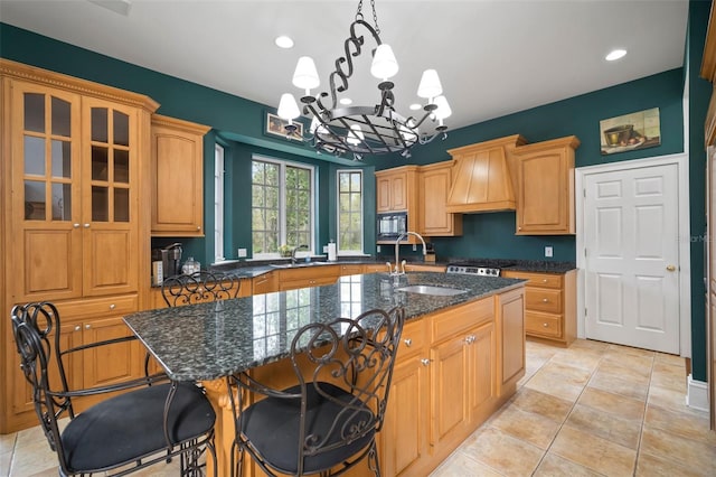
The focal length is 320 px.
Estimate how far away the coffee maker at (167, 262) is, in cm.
304.7
